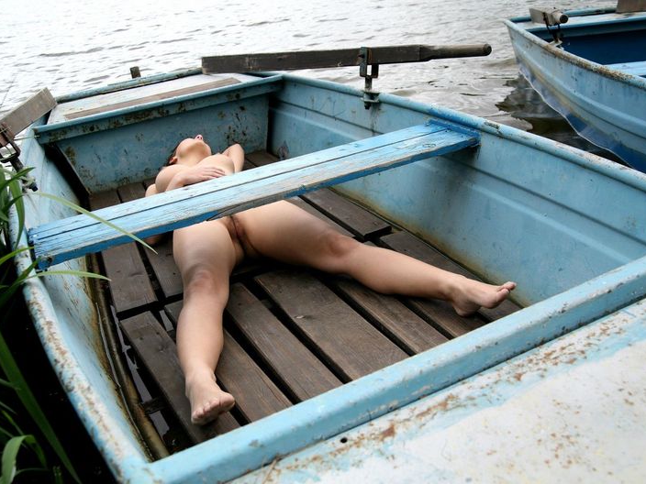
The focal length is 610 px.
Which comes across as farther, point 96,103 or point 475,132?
point 96,103

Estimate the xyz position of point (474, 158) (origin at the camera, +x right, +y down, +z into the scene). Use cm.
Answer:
(60, -33, 242)

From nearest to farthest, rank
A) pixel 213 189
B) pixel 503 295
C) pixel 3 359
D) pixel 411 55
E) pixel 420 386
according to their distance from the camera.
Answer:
pixel 420 386, pixel 3 359, pixel 503 295, pixel 213 189, pixel 411 55

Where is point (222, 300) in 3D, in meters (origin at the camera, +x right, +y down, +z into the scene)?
(-0.35, 0.20, 2.13)

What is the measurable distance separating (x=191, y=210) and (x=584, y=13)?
5097mm

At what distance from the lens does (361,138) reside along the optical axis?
314 cm

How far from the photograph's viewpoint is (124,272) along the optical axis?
2656 millimetres

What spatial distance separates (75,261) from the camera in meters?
2.52

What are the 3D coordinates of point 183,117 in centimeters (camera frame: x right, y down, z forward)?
(-85, -76, 376)

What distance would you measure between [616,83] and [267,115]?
2.12 metres

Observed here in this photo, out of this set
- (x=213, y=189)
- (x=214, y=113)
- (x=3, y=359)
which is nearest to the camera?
(x=3, y=359)

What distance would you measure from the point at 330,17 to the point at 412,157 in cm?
1232

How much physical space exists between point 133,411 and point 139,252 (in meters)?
1.12

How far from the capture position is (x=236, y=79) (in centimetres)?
399

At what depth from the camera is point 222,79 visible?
4080 mm

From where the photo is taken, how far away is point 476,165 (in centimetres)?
241

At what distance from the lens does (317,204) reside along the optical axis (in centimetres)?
304

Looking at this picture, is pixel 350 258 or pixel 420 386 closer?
pixel 420 386

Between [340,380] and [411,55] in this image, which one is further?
[411,55]

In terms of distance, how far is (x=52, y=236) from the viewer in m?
1.95

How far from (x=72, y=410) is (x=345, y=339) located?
933 millimetres

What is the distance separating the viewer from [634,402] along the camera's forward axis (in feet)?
3.41

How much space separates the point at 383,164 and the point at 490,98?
513 centimetres
